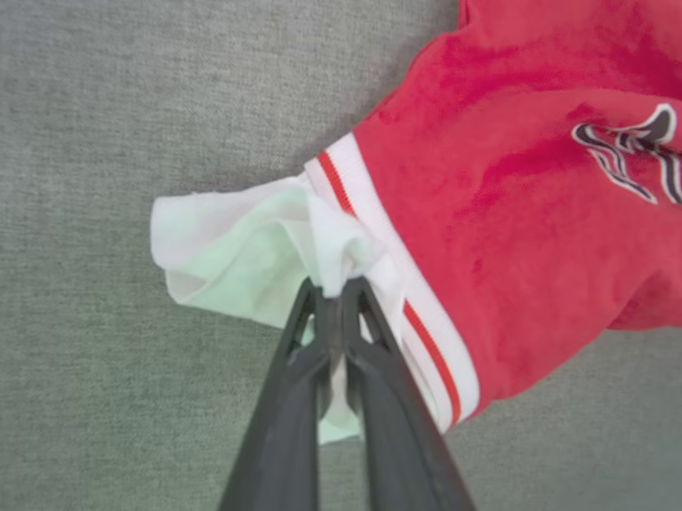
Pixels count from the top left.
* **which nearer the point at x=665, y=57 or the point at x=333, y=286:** the point at x=333, y=286
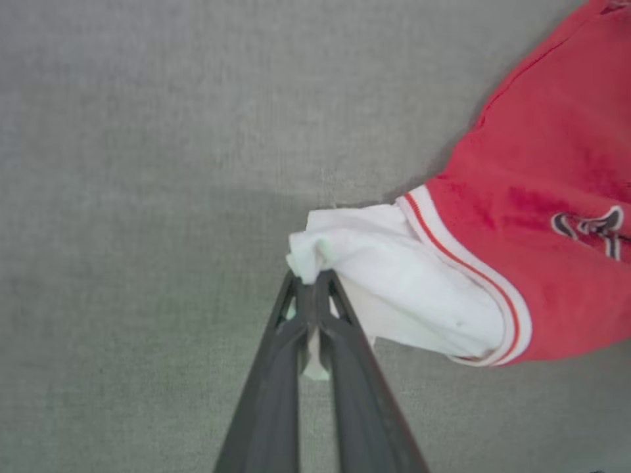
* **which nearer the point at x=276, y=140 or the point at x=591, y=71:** the point at x=276, y=140
